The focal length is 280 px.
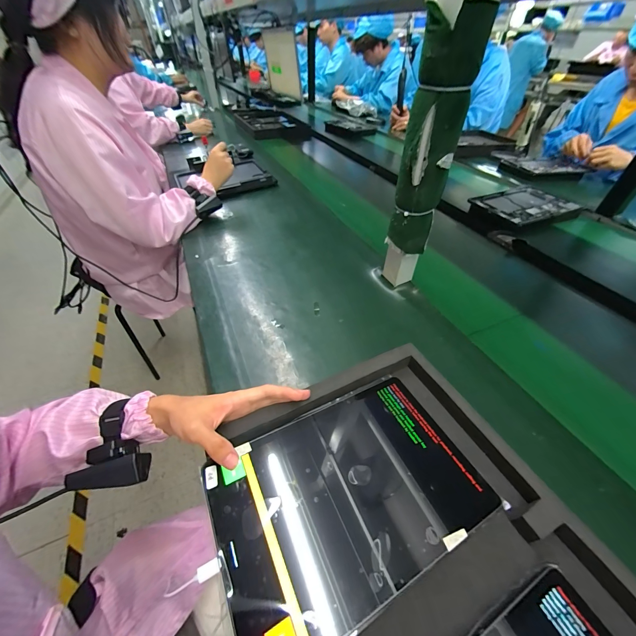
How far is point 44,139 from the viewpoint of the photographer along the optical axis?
53.3cm

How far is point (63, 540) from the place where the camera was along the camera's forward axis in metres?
0.834

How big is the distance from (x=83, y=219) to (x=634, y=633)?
1038 millimetres

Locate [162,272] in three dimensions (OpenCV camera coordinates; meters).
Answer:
(-0.471, -0.137, 0.836)

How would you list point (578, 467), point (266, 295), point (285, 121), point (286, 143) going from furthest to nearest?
point (285, 121), point (286, 143), point (266, 295), point (578, 467)

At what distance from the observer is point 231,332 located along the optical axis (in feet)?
1.530

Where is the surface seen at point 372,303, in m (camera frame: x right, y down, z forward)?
(0.099, -0.027, 0.506)

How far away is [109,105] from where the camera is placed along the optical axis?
61.6 cm

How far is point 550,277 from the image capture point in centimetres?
61.5

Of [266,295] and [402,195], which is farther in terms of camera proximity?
[266,295]

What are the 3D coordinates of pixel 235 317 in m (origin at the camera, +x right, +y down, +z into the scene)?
(-0.147, 0.000, 0.493)

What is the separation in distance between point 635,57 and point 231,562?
1.528 meters

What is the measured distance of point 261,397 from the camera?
312 millimetres

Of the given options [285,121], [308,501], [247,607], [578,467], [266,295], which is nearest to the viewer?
[247,607]

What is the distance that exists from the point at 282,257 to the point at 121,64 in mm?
527

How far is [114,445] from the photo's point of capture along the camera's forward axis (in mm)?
291

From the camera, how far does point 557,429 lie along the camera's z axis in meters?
0.331

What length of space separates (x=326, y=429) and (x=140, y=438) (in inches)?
28.24

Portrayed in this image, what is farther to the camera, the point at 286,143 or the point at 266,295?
the point at 286,143

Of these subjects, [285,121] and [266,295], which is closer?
[266,295]

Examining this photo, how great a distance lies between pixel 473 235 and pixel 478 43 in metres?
0.472

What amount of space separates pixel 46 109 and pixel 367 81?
7.154 feet

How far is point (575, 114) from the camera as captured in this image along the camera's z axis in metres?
1.079
